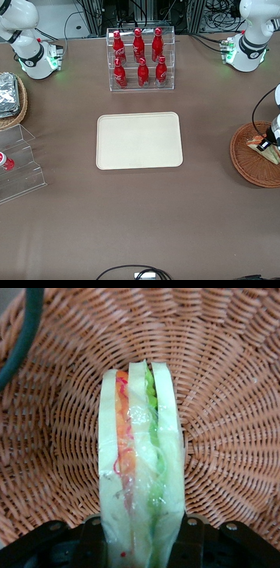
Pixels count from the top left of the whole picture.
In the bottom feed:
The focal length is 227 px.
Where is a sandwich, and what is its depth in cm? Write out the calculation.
Location: (138, 463)
Edge pixels: (98, 464), (183, 464)
Span in pixels = 183 - 98 = 85 px
True span ≈ 4.5 cm
Distance from the camera = focal length * true span / span in pixels = 227 * 4.5 / 85 = 12.0 cm
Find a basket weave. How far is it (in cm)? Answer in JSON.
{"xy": [248, 434], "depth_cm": 19.6}
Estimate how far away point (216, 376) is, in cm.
19.0
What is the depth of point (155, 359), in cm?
19.1
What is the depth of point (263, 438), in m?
0.194
